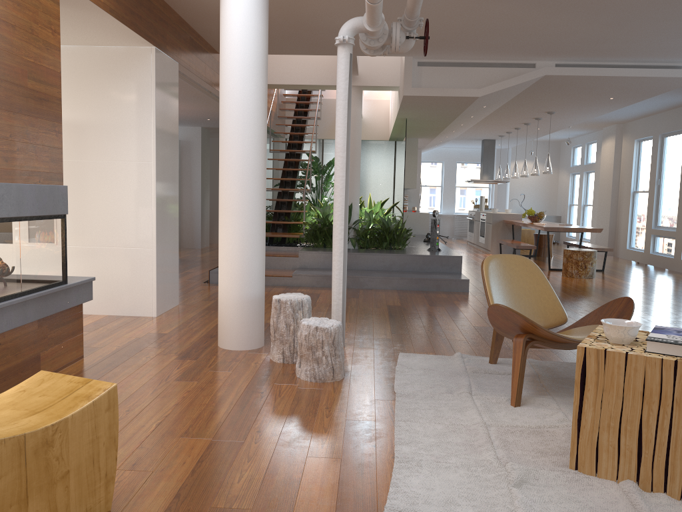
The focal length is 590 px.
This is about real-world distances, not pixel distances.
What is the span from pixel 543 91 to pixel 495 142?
6.96 meters

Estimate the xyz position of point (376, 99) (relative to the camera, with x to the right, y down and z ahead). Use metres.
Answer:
(0.73, -3.23, 12.18)

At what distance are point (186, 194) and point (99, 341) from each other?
7576 mm

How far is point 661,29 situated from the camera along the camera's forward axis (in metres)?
5.49

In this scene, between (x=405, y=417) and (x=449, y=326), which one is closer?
(x=405, y=417)

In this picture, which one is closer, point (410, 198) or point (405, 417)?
point (405, 417)

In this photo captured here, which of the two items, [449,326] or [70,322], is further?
[449,326]

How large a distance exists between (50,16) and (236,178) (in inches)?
55.2

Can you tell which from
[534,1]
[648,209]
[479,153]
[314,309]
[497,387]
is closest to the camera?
[497,387]

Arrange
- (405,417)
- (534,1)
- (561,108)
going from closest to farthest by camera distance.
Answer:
1. (405,417)
2. (534,1)
3. (561,108)

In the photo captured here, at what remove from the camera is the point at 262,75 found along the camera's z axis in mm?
3984

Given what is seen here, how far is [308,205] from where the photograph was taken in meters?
9.45

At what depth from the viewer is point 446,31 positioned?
18.9 ft

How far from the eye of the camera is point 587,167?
45.8ft

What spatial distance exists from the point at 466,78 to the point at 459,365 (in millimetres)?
4243

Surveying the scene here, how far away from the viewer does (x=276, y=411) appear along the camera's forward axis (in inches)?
116

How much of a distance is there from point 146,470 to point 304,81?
6.54 m

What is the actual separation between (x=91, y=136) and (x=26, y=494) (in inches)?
154

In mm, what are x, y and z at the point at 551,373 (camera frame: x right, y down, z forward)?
(1331, 738, 3728)

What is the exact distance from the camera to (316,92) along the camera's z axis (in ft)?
40.4

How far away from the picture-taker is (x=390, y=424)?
2.82 meters

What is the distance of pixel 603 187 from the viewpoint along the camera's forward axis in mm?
12641

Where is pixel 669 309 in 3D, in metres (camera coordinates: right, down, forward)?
(3.41, 0.56, 6.14)
